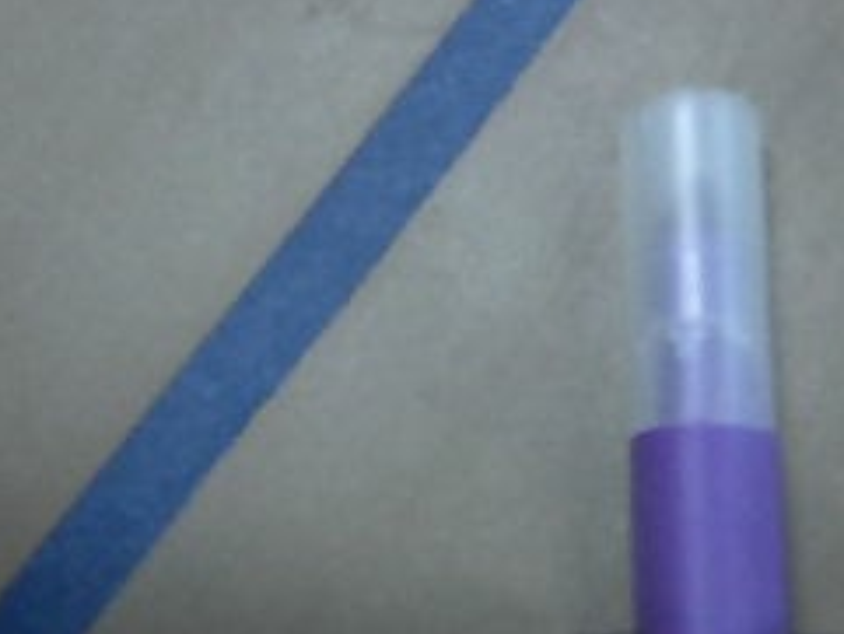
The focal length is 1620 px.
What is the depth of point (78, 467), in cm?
17.5
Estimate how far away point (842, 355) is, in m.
0.174
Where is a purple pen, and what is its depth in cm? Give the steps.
Position in the image: (709, 457)
Edge pixels: (635, 538), (782, 529)
Apparent size = sqrt((782 - 635)**2 + (538 - 529)**2) = 147 px
Actual size ~ 1.4 cm
Distance = focal length * actual size / apparent size = 1620 * 1.4 / 147 = 15.4 cm
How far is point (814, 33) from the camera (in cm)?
18.6
